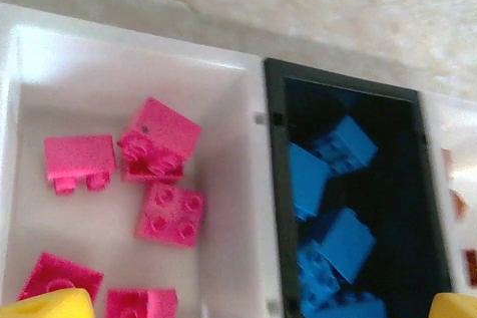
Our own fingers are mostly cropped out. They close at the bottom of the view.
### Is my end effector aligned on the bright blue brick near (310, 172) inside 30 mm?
No

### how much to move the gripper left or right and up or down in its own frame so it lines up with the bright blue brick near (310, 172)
32 mm to the right and 44 mm down

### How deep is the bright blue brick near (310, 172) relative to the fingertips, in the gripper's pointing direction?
162 mm

